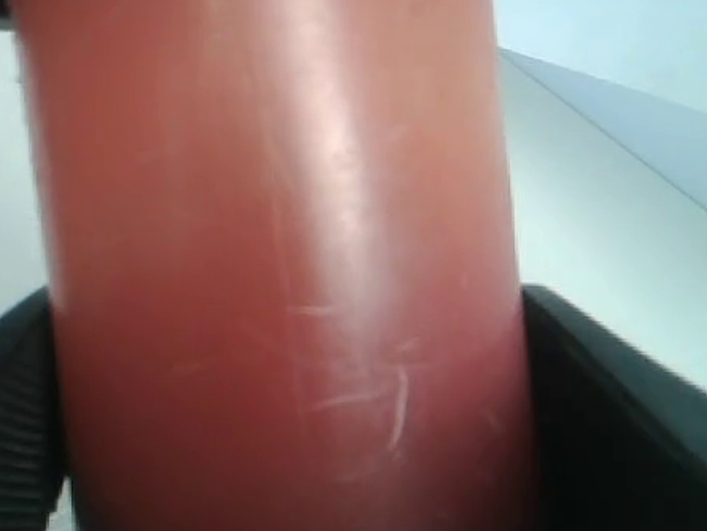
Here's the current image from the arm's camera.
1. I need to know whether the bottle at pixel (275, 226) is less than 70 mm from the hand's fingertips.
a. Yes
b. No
a.
